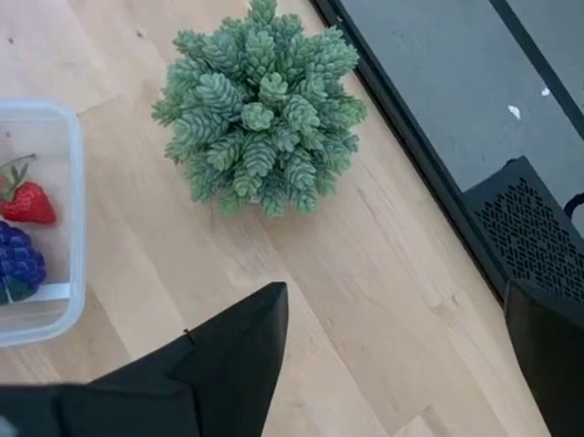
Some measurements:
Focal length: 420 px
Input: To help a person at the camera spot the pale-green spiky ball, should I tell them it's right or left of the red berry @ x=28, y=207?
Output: Right.
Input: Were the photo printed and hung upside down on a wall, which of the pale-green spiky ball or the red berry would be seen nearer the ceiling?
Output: The red berry.
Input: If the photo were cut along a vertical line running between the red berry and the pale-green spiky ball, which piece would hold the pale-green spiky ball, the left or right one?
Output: Right.
